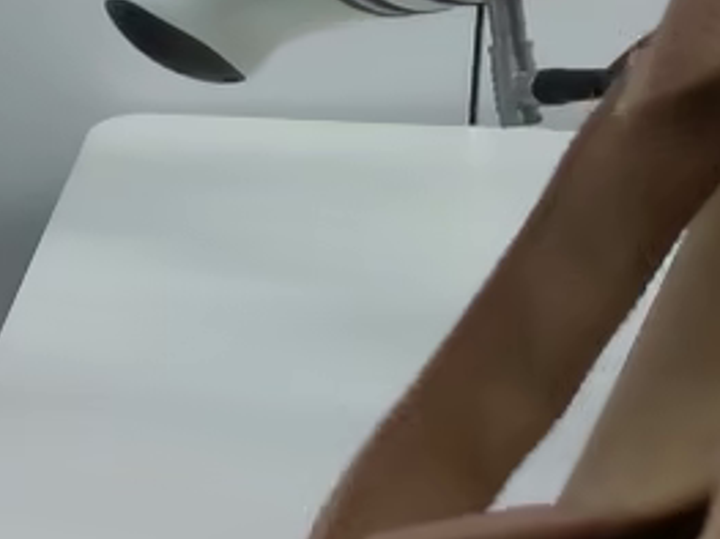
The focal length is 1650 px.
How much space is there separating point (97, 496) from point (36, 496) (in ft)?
0.066

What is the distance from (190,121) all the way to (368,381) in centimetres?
24.2

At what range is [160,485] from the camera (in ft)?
1.867

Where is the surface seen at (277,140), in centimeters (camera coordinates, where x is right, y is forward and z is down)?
(-4.0, 80.0, -6.2)

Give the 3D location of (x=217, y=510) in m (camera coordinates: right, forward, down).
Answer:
(-0.048, 0.557, 0.080)

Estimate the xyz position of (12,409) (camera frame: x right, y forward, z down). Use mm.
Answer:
(-127, 607, 51)

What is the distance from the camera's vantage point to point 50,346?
645 millimetres

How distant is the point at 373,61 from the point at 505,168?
8.7 cm

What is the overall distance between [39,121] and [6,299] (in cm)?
11.1

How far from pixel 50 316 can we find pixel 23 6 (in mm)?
193

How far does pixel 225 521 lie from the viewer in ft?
1.810

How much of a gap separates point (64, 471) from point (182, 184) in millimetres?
220

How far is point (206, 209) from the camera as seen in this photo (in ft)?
2.436

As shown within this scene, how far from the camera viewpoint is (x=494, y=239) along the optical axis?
719mm

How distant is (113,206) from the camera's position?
745 millimetres

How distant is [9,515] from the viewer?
0.551m

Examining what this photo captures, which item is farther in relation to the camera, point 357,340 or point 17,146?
point 17,146

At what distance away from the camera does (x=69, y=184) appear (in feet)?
2.518

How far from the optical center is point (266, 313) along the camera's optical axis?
0.667 meters
